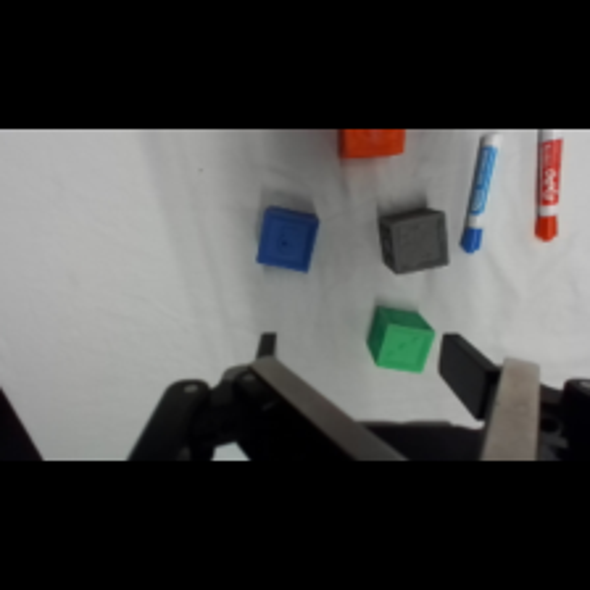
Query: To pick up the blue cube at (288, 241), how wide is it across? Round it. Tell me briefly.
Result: Something like 5 centimeters.
